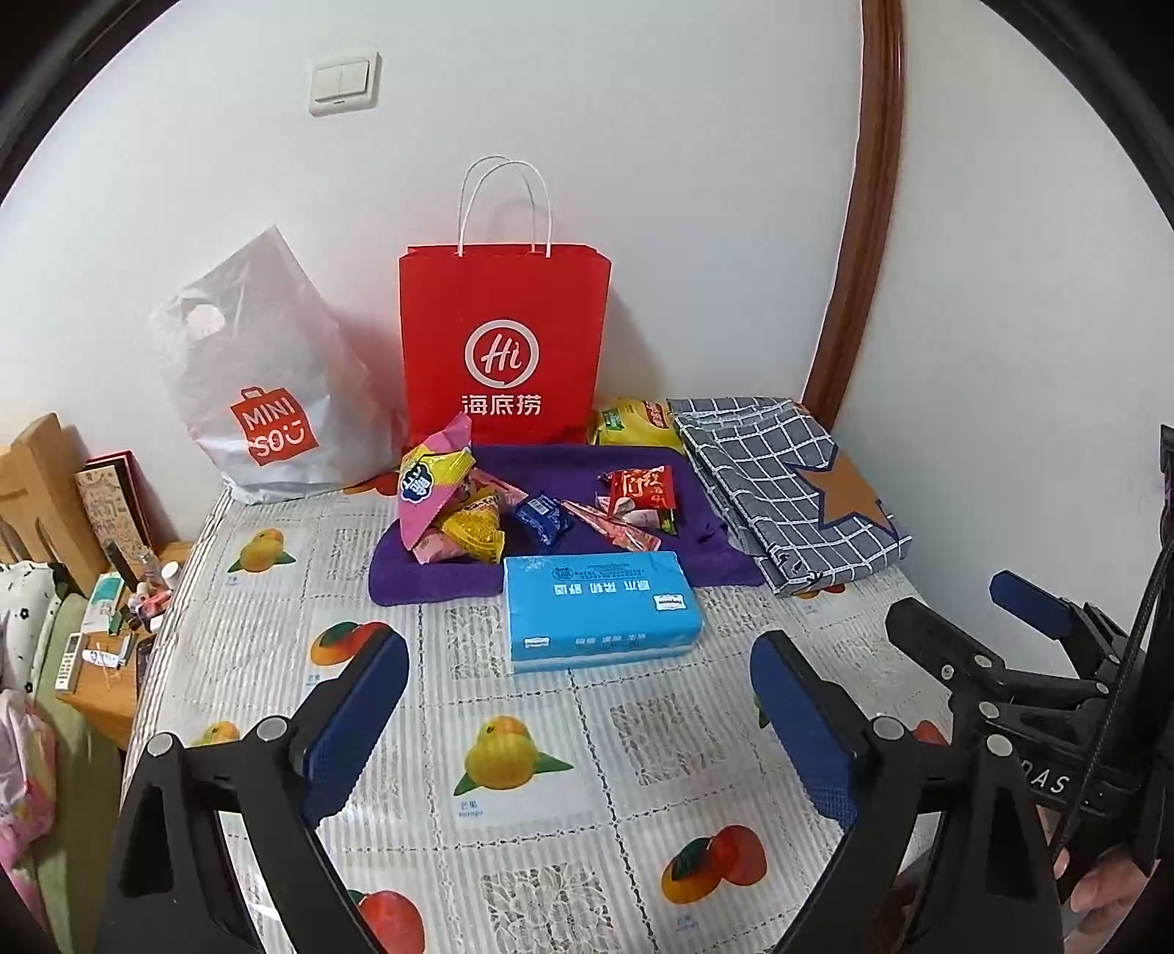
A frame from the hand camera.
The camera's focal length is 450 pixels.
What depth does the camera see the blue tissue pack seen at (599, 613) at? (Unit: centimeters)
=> Roughly 33.9 cm.
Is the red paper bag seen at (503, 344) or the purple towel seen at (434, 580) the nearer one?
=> The purple towel.
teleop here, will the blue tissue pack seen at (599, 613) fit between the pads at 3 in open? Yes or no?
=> No.
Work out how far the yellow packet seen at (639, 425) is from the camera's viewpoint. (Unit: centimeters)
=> Roughly 61.2 cm.
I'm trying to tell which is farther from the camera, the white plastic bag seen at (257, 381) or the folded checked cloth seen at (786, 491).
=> The folded checked cloth.
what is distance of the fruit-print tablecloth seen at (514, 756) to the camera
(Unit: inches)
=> Roughly 11.5 in.
